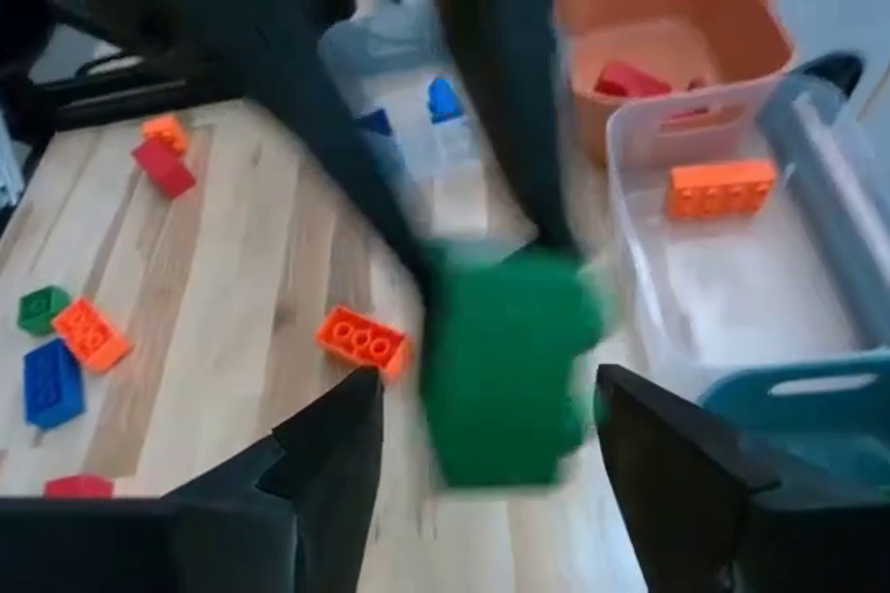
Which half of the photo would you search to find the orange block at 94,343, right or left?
left
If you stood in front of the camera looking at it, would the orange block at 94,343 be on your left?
no
